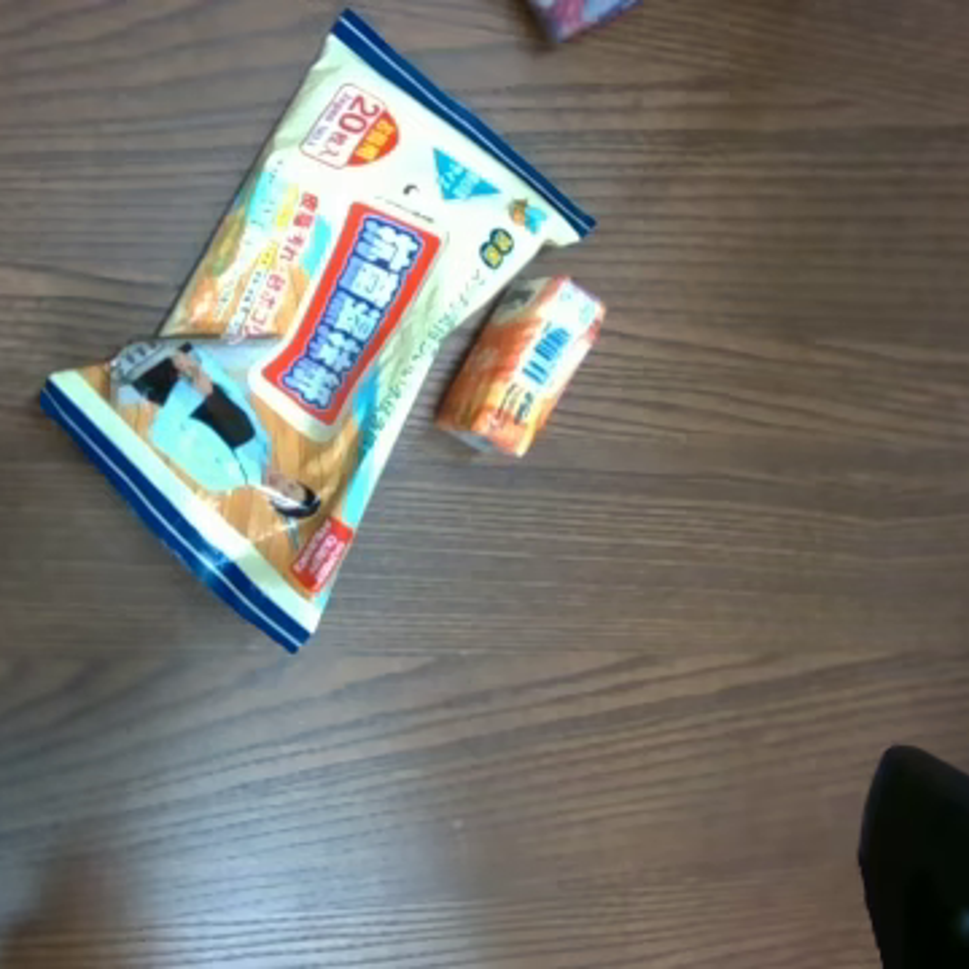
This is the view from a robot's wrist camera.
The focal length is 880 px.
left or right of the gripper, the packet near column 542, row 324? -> Right!
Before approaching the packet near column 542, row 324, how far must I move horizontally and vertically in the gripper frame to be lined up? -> Shift 2.5 inches right and 1.0 inches down.
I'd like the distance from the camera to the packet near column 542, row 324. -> The depth is 14.1 inches.
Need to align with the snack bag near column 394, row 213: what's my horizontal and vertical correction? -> Go 0.1 inches right and 0.6 inches up.
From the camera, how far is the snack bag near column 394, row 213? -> About 14.0 inches.
